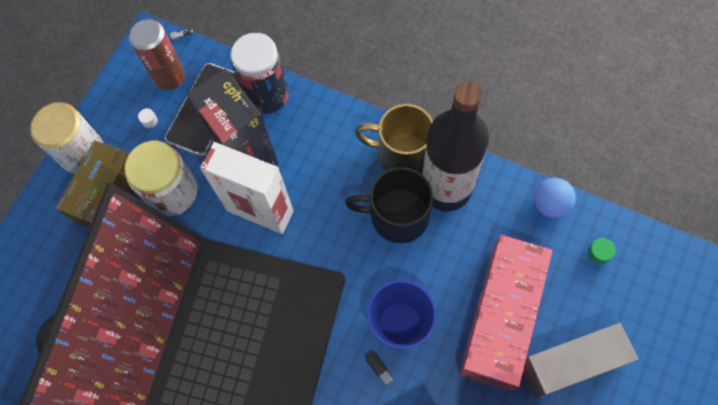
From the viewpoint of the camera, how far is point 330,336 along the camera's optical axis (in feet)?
3.381

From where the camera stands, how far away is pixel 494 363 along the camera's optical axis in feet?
3.100

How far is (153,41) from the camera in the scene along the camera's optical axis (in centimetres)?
104.8

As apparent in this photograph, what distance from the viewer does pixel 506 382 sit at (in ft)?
3.074

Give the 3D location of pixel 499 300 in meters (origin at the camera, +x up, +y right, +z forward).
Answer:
(-0.128, 0.183, 0.971)

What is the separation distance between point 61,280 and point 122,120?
0.271m

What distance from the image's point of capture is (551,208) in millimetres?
1040

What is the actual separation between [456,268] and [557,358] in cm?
19.1

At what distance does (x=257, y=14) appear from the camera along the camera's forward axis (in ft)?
7.590

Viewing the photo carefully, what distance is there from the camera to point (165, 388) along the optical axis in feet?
3.296

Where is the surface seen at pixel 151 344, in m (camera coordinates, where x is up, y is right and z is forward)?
(-0.195, -0.284, 0.993)

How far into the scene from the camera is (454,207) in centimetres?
107.6

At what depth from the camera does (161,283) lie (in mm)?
1002

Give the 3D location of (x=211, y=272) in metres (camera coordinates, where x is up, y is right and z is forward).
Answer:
(-0.101, -0.215, 1.056)

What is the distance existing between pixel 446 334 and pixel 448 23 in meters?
1.459
